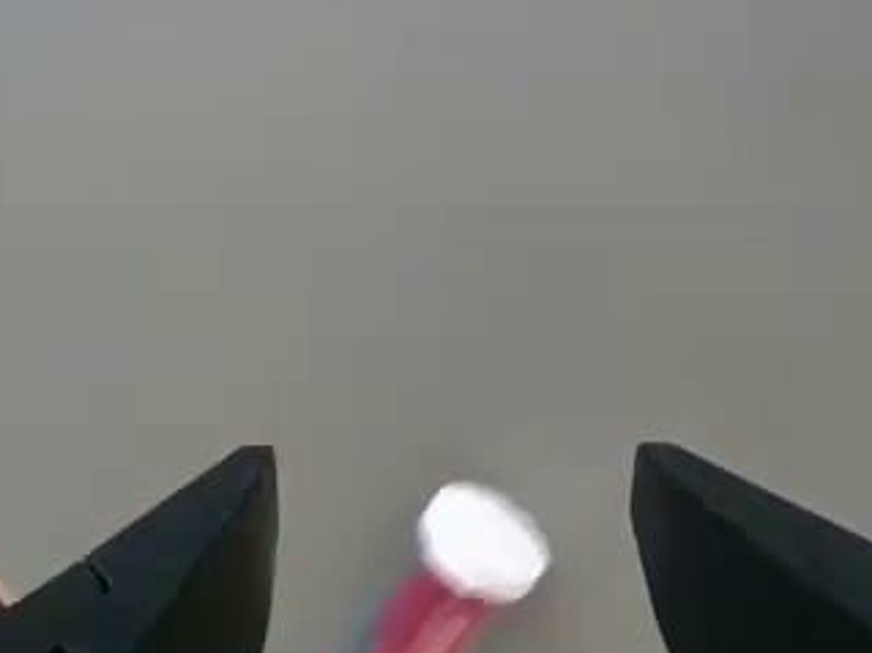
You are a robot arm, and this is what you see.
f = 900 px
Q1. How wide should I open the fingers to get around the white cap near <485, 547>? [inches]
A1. 1.0 inches

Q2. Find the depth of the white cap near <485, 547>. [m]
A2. 0.175 meters

